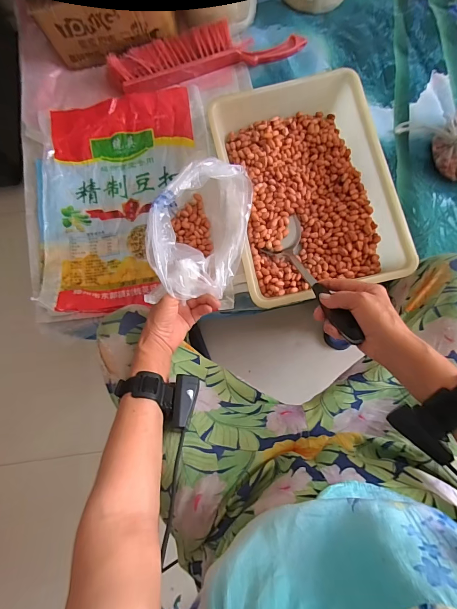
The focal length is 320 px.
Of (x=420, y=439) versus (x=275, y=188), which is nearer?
(x=420, y=439)

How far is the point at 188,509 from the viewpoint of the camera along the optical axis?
1.314 ft

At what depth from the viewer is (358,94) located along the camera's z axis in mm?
551

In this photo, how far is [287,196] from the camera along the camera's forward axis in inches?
22.90

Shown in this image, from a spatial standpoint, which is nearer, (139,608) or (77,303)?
(139,608)

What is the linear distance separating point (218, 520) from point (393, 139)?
0.70m

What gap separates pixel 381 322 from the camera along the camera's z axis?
0.37 m

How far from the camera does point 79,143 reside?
649mm

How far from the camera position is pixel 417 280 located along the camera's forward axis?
506 millimetres

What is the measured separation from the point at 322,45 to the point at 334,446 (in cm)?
75.3

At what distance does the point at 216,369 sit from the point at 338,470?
220mm

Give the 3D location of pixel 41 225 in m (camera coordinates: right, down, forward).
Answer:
(-0.366, -0.154, 0.626)

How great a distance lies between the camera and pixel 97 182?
648 millimetres

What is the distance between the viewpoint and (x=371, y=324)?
0.38 metres

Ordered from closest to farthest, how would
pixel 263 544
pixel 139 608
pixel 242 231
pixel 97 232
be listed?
pixel 139 608 < pixel 263 544 < pixel 242 231 < pixel 97 232

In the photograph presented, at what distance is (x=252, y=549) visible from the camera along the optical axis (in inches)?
11.02

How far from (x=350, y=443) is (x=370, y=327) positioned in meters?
0.15

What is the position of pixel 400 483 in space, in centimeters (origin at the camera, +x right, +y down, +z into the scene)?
(17.9, 18.6, 33.3)

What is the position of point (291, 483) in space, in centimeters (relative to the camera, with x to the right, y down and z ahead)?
(7.0, 19.6, 35.1)

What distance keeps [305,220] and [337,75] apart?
258 mm

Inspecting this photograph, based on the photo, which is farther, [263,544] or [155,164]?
[155,164]

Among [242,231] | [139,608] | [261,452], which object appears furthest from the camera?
[242,231]

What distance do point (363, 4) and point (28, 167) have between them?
30.93 inches
